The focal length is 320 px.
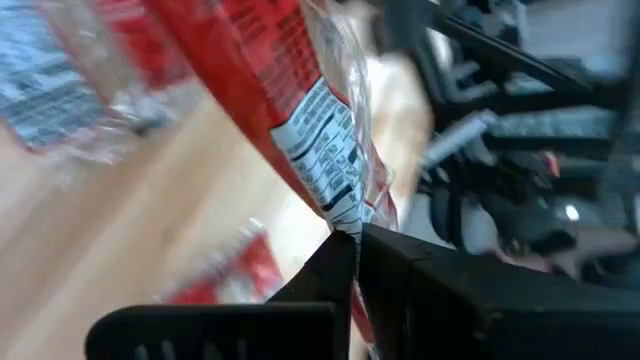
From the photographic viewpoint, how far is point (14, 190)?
0.543ft

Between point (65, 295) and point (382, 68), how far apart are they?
0.447 m

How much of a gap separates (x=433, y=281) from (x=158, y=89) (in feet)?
0.775

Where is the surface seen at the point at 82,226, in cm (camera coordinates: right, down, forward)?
(-14.3, 2.5, 19.0)

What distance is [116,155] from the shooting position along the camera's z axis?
207mm

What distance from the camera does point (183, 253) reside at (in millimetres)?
244

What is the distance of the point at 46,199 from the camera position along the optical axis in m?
0.176

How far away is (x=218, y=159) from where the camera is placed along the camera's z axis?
0.273m

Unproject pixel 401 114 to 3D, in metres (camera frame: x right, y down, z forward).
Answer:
(0.131, -0.115, 0.537)

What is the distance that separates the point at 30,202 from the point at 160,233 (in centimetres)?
7.6

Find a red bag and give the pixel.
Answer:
(301, 110)

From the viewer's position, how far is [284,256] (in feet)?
1.087

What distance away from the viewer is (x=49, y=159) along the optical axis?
17.8 centimetres

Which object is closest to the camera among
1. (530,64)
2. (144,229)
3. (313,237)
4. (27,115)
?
(27,115)

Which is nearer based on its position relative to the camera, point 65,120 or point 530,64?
point 65,120

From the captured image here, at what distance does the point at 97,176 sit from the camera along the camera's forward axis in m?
0.197

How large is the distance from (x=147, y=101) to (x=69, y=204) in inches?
3.27

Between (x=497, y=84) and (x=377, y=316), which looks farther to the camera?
(x=497, y=84)
